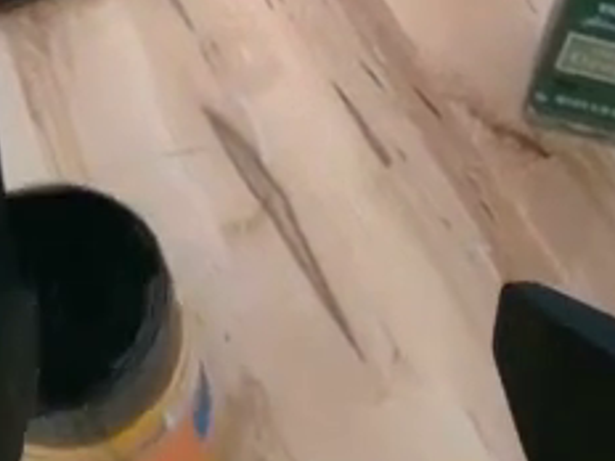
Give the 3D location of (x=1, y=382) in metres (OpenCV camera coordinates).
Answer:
(-0.032, 0.016, 0.088)

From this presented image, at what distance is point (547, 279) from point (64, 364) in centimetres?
16.8

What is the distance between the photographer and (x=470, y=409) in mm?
253

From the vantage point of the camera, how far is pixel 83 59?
0.301m

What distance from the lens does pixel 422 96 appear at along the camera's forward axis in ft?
0.971

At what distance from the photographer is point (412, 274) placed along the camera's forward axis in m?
0.270

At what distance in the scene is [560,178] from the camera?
0.930 feet

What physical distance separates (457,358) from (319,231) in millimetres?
56

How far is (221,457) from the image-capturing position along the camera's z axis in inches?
9.64

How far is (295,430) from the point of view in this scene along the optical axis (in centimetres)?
25.0

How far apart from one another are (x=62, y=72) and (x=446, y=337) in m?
0.160

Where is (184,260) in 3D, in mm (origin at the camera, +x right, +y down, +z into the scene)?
(-40, 9, 270)

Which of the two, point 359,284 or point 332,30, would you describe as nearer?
point 359,284

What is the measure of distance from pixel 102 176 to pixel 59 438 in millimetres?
146

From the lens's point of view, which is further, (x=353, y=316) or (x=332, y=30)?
(x=332, y=30)

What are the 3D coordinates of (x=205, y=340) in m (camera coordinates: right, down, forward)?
(-0.032, 0.033, 0.260)

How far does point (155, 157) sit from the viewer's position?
11.22 inches

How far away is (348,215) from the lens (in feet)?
0.909

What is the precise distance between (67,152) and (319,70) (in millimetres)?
92

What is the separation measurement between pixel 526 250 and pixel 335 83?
0.275 ft

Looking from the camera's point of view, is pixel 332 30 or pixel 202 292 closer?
pixel 202 292
